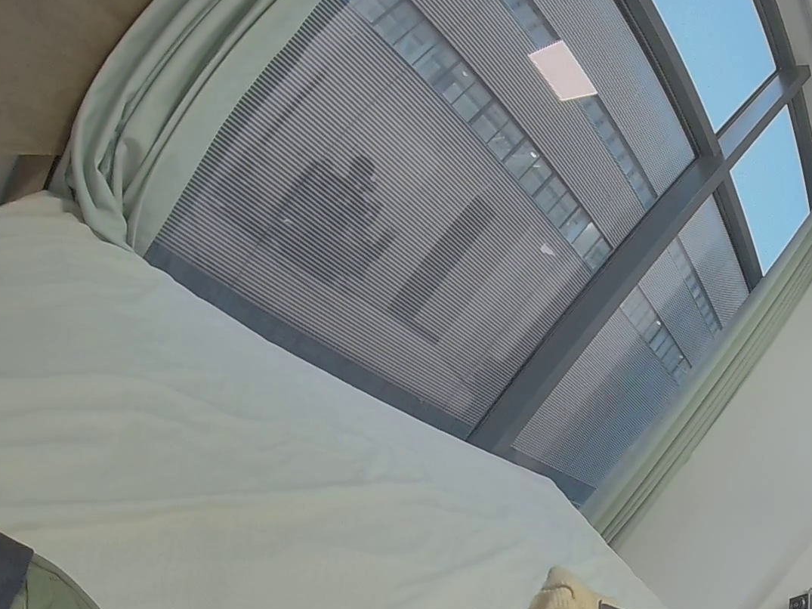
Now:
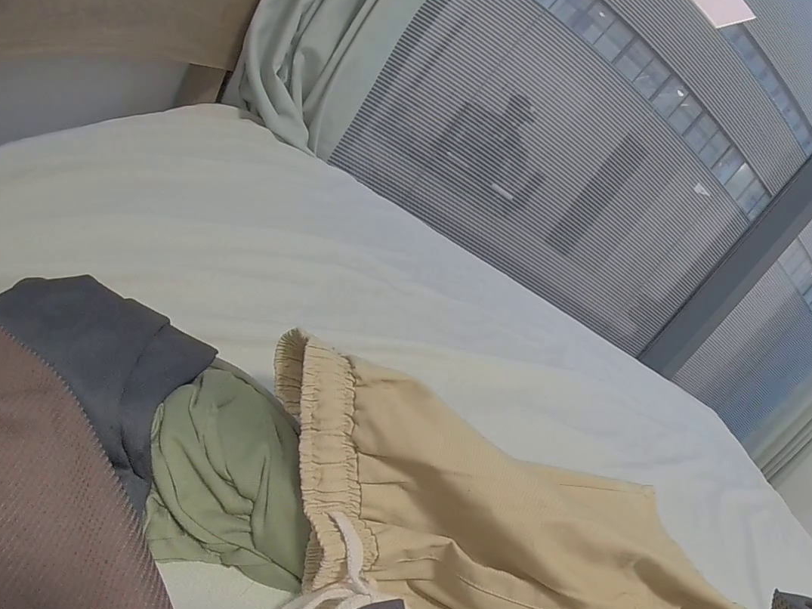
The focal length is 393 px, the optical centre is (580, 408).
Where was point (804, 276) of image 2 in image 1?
[648, 324]
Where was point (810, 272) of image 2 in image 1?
[653, 320]
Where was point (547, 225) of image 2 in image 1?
[387, 295]
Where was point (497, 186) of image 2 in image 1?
[336, 255]
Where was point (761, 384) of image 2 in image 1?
[612, 430]
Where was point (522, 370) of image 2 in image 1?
[331, 479]
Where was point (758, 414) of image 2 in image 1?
[613, 456]
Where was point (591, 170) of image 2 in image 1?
[425, 238]
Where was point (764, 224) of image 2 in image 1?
[601, 281]
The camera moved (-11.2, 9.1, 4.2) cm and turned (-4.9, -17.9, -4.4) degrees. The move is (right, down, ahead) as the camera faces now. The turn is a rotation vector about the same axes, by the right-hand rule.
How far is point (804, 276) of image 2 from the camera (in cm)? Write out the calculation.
In image 1: (648, 324)
Lens distortion: too large to triangulate
Estimated depth ≈ 145.8 cm
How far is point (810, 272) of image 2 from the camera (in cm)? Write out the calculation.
In image 1: (653, 320)
Lens distortion: too large to triangulate
Estimated depth ≈ 145.4 cm
